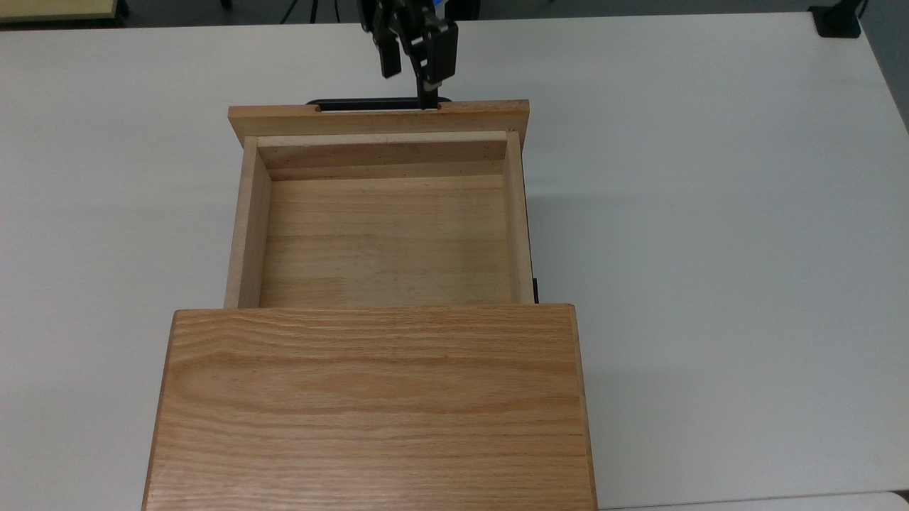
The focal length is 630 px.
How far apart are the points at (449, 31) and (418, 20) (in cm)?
3.1
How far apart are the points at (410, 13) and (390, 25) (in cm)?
4.7
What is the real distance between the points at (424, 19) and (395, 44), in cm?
9.9
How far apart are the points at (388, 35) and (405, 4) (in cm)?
8.4
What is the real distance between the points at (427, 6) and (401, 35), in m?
0.040
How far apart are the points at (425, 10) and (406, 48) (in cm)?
4.1
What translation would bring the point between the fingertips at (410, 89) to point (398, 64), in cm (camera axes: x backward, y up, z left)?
-1.1, 2.9, 1.4
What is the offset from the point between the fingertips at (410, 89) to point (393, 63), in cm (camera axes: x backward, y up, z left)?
-0.6, 2.9, 1.8
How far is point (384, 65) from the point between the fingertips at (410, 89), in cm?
3.7
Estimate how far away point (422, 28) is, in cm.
59.7
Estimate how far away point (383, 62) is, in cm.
67.4
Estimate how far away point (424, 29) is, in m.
0.598
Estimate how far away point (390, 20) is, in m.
0.616
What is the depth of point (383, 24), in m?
0.626
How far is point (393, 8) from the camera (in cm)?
59.8
